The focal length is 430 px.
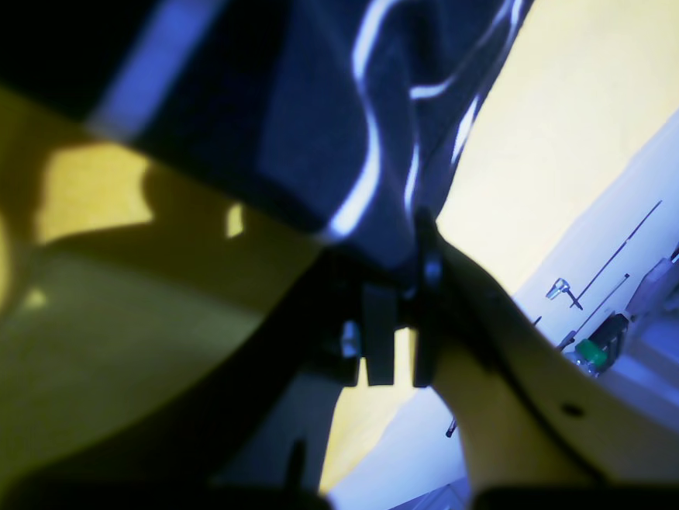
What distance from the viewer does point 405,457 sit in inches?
13.88

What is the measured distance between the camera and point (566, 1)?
0.118 meters

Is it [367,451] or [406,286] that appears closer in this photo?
[406,286]

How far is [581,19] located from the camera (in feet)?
0.411

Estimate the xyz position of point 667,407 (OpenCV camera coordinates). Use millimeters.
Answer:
(882, 410, 1033)

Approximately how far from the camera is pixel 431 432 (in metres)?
0.357

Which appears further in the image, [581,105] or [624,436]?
[581,105]

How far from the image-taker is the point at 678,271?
2.299ft

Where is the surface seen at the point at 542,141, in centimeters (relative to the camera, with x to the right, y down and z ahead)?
(8.0, -4.5, 15.9)

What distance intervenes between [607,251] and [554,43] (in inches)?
10.69

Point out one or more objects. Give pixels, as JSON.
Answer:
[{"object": "striped T-shirt", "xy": [299, 129]}]

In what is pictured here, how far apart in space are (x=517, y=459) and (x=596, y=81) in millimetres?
154

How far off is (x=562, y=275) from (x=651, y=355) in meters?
1.091

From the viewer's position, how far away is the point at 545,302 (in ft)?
1.026

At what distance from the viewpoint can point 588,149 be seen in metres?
0.187

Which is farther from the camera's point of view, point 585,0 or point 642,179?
point 642,179

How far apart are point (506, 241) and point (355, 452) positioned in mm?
160

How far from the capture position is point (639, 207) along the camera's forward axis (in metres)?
0.311
